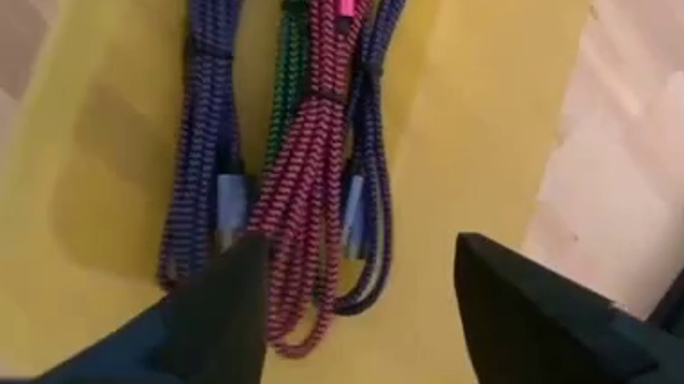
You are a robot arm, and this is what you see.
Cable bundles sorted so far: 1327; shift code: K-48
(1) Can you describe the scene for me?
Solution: Several bundled cords with a woven covering lie on a yellow surface that looks like a tray or shallow box. Two dark gripper fingers reach in from the bottom of the view, and a pale, wood-like surface shows at the sides.
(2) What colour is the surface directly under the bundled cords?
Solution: The surface under the cords is yellow.
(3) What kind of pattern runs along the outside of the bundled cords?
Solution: A woven zigzag pattern
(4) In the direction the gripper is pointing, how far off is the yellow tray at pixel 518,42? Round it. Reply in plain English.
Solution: The yellow tray at pixel 518,42: 5 in.
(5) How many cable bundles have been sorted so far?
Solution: So far, 1327 cable bundles have been sorted.
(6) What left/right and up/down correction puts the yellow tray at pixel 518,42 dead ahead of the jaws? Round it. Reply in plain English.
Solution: It needs 3 in to the right and 1 in up.
